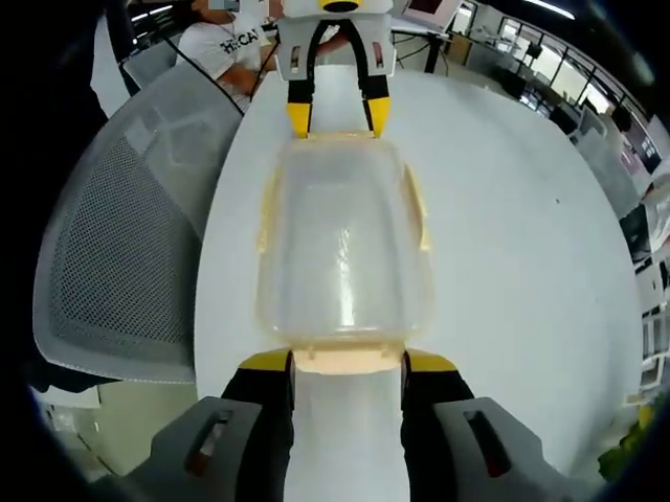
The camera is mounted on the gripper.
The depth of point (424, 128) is 32.1 cm.
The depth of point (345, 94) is 36.1 cm.
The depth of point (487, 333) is 18.9 cm.
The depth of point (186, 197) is 23.3 cm.
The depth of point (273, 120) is 31.5 cm.
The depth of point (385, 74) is 14.4 cm.
